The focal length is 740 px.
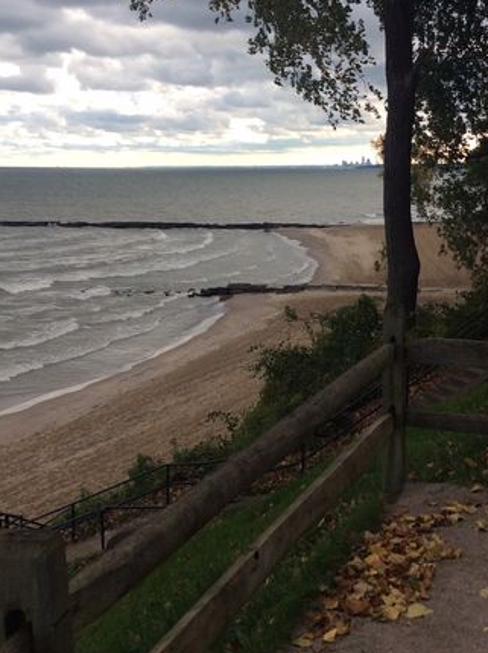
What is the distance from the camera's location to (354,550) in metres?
5.39

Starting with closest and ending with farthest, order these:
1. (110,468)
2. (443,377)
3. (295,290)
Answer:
(443,377)
(110,468)
(295,290)

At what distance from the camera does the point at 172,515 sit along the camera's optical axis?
3.22 meters

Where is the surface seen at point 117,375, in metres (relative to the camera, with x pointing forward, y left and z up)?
(30.28, 5.04, -1.95)

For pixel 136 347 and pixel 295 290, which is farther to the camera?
pixel 295 290

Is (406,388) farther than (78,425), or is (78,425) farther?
(78,425)

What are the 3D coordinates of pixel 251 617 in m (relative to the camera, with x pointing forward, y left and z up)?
(4.67, -0.05, -1.77)

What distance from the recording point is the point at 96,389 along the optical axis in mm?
28241

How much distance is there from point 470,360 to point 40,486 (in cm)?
1567

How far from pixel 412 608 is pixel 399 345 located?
6.45 ft

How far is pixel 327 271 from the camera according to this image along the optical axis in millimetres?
61148

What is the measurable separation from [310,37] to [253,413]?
941 cm

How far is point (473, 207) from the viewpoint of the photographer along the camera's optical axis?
893 inches

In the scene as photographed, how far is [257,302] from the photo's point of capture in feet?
154

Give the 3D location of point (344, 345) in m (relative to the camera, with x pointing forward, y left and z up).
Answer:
(16.63, -2.25, -0.42)

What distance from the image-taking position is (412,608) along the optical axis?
4.59 metres

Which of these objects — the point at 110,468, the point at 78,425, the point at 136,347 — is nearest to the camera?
the point at 110,468

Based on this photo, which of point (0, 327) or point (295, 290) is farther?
point (295, 290)

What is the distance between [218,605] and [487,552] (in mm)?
2437

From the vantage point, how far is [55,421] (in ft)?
80.1

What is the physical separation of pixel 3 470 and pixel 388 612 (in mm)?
17556

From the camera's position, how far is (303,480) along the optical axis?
9.62 metres

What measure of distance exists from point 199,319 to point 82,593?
40198 mm
